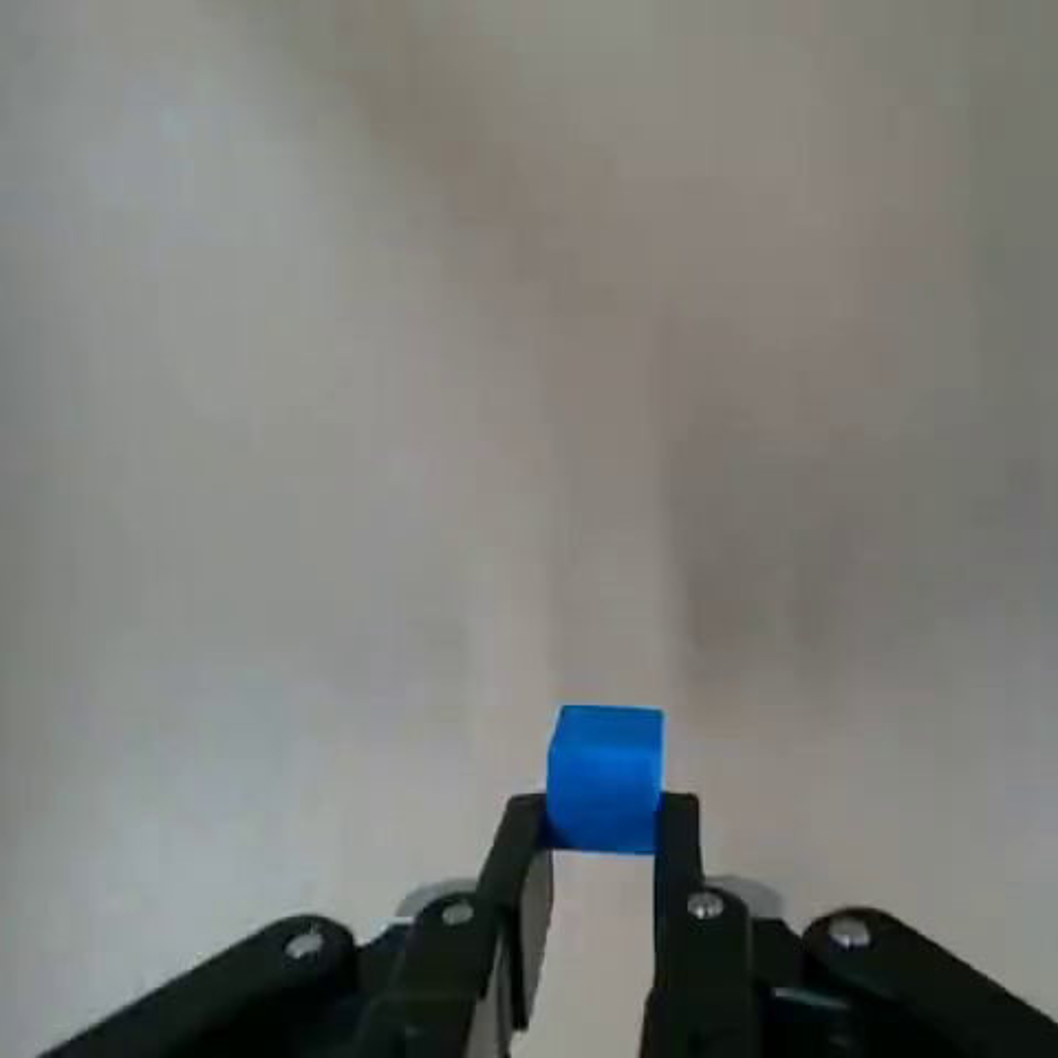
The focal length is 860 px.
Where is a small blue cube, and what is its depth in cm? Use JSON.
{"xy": [605, 748], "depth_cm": 14.0}
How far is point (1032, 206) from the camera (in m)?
0.23
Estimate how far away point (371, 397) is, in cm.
22.9
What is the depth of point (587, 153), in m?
0.23
